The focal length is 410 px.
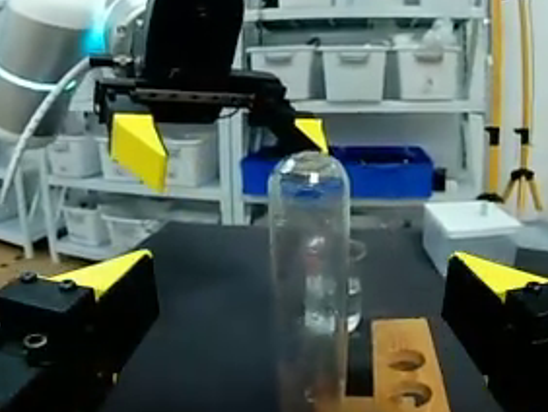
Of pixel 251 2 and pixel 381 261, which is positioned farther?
pixel 251 2

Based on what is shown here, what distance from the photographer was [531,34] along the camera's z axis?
74.60 inches

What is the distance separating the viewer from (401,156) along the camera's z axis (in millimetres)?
2033

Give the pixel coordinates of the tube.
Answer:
(309, 304)

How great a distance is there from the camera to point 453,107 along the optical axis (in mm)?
1596

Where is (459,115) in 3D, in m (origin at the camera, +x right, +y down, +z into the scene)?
(1.045, -0.477, 2.102)

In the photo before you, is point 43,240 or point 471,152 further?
point 43,240

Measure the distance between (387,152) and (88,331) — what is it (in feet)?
7.001

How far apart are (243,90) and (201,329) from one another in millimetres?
248

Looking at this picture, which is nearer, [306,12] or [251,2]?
[306,12]

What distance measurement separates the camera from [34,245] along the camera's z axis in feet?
8.110

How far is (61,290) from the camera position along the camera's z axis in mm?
76

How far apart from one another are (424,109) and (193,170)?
1.099 meters

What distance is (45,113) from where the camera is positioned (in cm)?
34.1

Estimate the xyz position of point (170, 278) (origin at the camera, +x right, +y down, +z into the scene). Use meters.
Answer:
(-0.135, 0.099, 0.521)

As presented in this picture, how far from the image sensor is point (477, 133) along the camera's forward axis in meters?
2.033

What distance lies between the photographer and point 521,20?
61.17 inches

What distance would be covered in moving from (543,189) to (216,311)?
2369 mm
